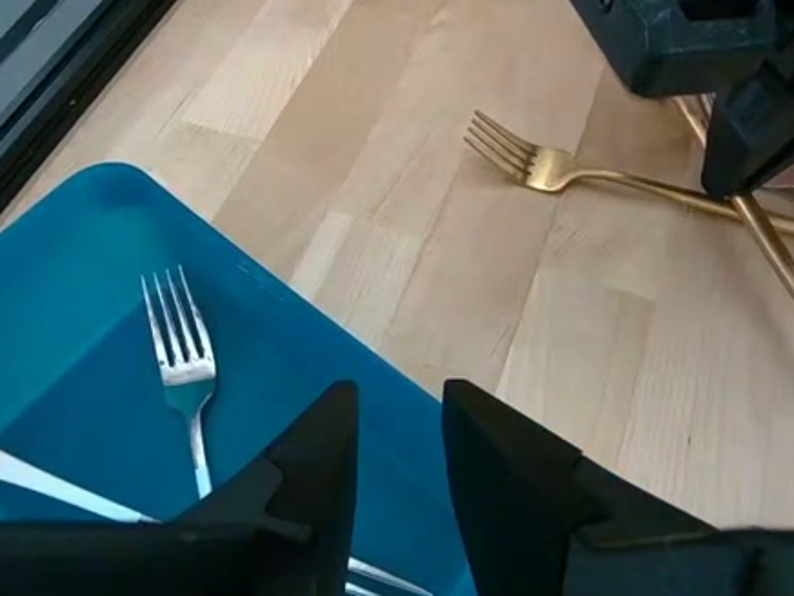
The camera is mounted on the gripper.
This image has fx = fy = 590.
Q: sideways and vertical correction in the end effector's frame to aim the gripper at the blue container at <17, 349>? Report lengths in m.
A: 0.132 m left, 0.036 m down
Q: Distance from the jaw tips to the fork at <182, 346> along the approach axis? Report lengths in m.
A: 0.116 m
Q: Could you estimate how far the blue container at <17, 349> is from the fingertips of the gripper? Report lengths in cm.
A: 17.0 cm
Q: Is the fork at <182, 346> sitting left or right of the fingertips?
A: left
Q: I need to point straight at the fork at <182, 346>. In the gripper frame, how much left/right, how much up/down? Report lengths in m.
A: 0.074 m left, 0.041 m down
